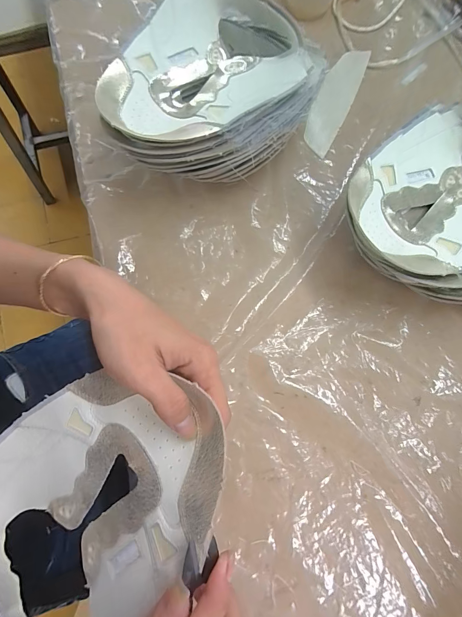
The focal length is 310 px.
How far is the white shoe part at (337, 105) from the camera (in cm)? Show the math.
Opposite edges: (367, 50), (317, 156)
Physical size ≈ 14.9 cm
Size in pixels = √((367 − 317)² + (156 − 50)²) = 117 px
Distance = focal length × physical size / size in pixels = 310 × 14.9 / 117 = 39.5 cm
